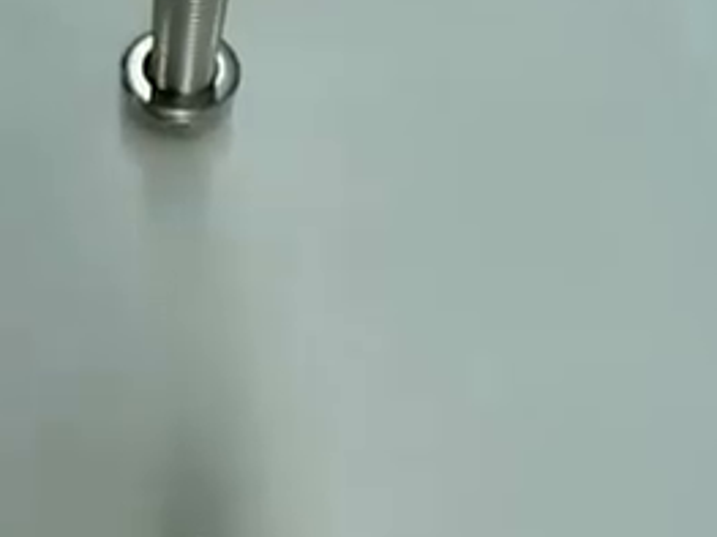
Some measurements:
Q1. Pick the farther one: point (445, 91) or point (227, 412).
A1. Point (445, 91).

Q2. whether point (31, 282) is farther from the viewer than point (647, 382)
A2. No.

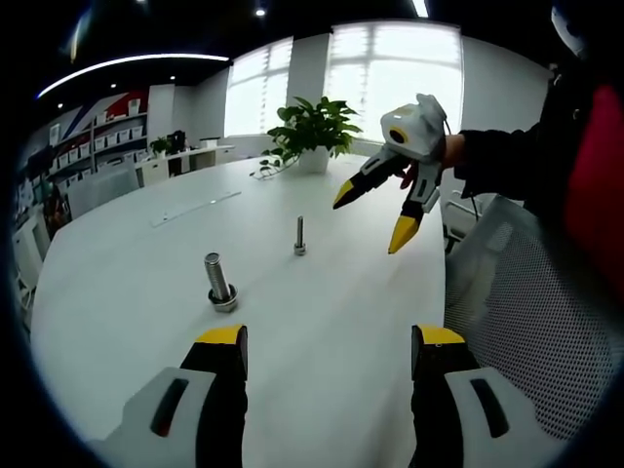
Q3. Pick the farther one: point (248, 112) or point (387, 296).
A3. Point (248, 112).

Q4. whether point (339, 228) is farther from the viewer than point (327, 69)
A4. No.

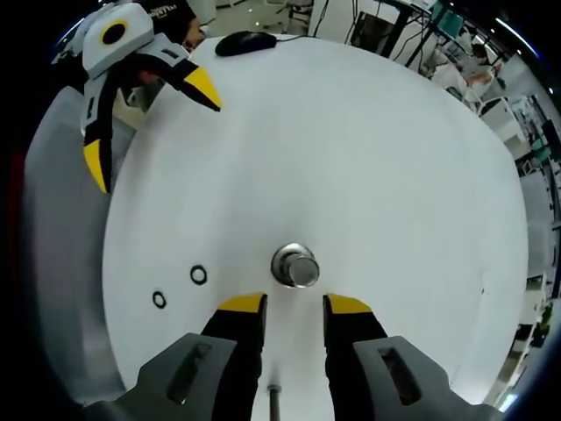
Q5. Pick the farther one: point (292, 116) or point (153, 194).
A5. Point (292, 116).

